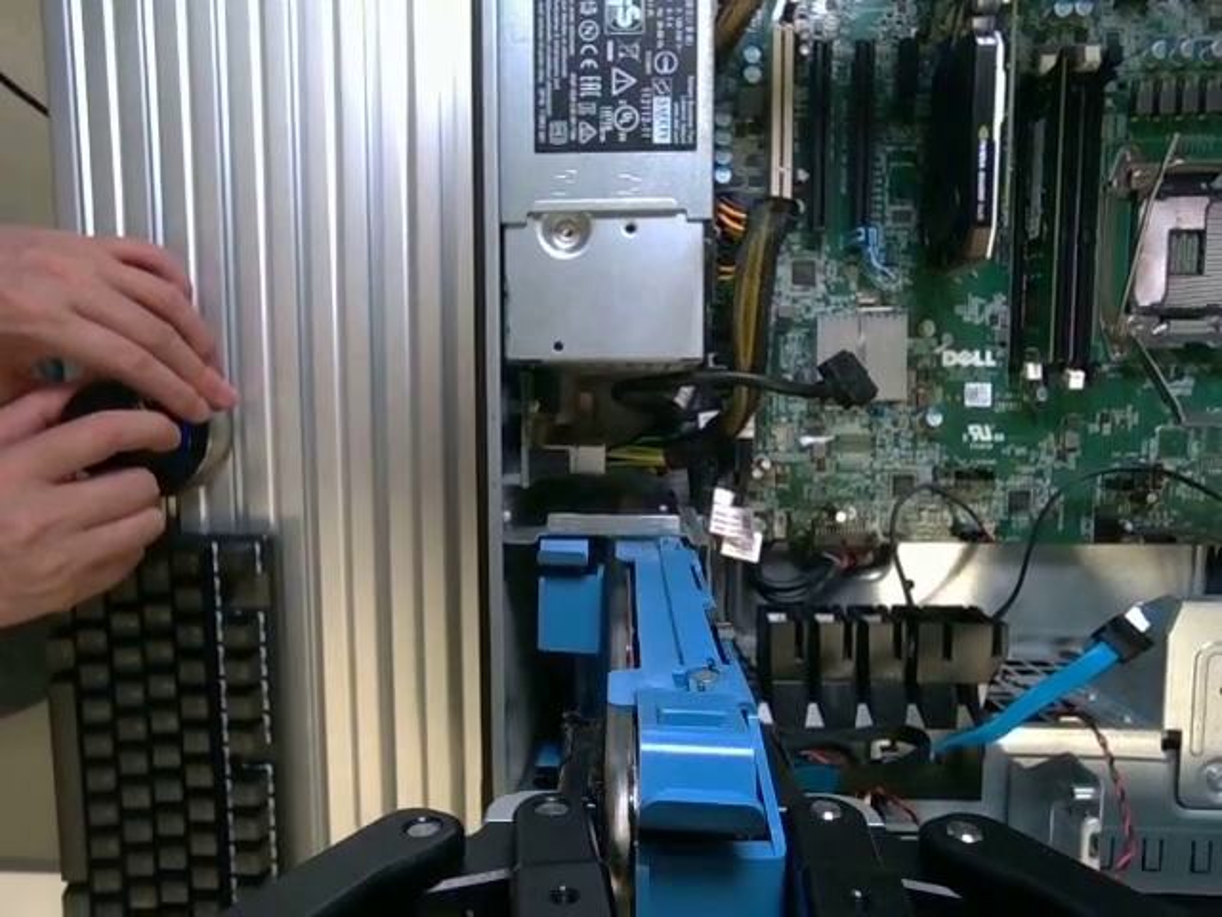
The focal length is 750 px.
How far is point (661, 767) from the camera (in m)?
0.103
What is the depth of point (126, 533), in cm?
34.2
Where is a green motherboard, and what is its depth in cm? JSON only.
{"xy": [986, 428], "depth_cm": 37.7}
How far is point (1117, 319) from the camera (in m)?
0.366
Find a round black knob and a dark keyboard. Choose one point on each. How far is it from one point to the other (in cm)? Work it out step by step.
Round black knob: pixel (180, 469), depth ≈ 39.2 cm
Dark keyboard: pixel (159, 663), depth ≈ 39.8 cm
Gap in the image plane ≈ 10.5 cm
Depth gap = 39.8 - 39.2 = 0.6 cm
Straight-line distance = sqrt(gap in the image plane^2 + depth gap^2) = sqrt(10.5^2 + 0.6^2) = 10.5 cm
